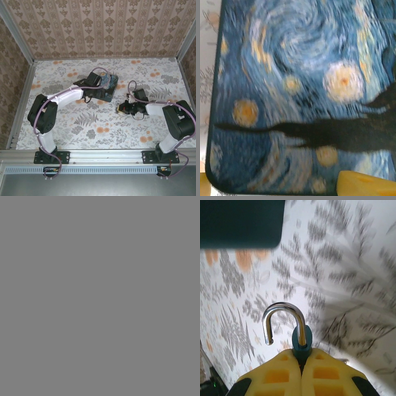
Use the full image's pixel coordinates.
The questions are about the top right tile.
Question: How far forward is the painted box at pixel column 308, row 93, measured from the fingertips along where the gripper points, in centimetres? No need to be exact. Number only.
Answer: 2

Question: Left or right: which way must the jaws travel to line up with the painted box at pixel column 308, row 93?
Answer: right

